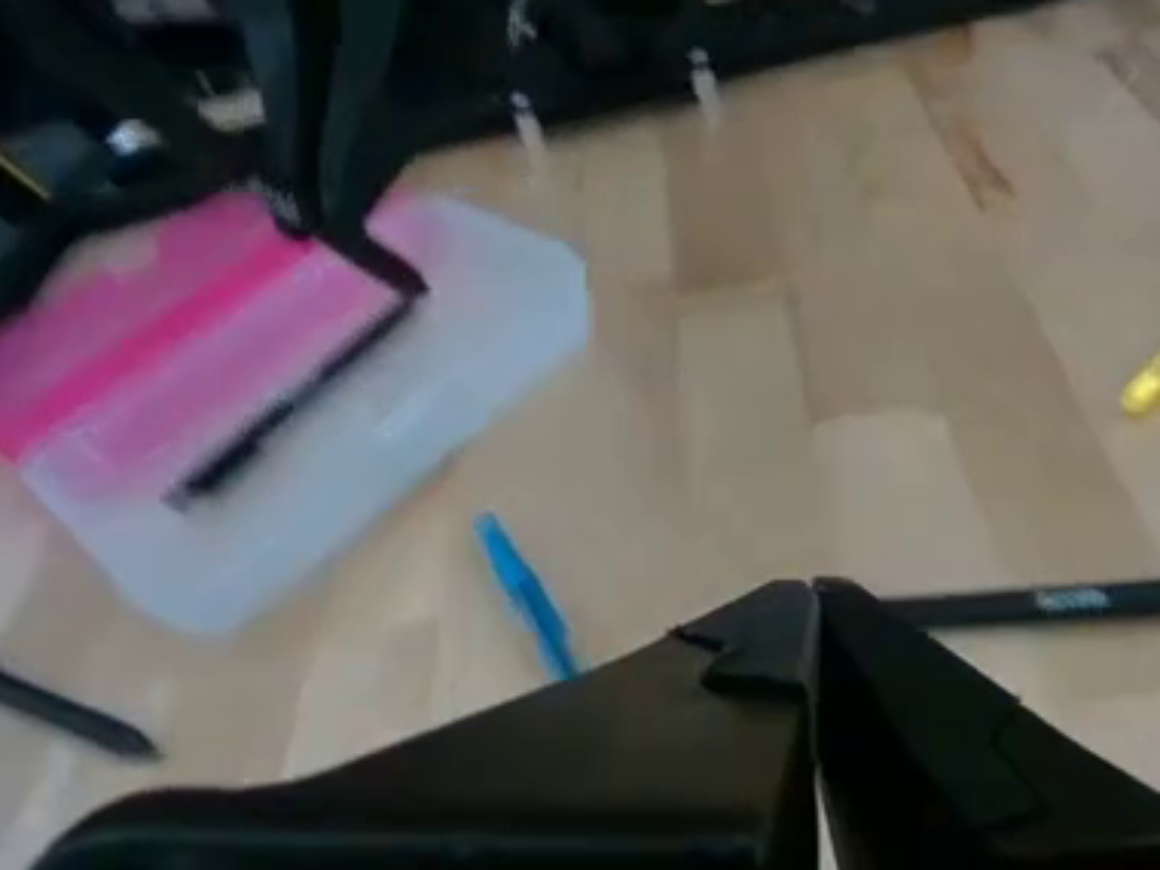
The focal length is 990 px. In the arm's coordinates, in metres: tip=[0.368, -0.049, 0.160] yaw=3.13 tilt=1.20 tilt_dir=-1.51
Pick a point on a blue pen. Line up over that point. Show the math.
Blue pen: at (517, 575)
Where the gripper would land: below the image
Error right in the image ≈ -0.103 m
Error up in the image ≈ 0.160 m
Image right, in the arm's axes = (cos(yaw), sin(yaw)) = (cos(3.13), sin(3.13)) = (-1.000, 0.012)
Image up, in the arm's axes = (-sin(yaw), cos(yaw)) = (-0.012, -1.000)
Move = error right · image right + error up · image up = -0.103 · (-1.000, 0.012) + 0.160 · (-0.012, -1.000) = (0.101, -0.161) m
Goal = tip + move = (0.368, -0.049) + (0.101, -0.161) = (0.469, -0.210) m
Length of the move = √(0.101² + (-0.161)²) = 0.190 m
Lined up already (within 0.02 m)? 0.190 ≥ 0.02, so no
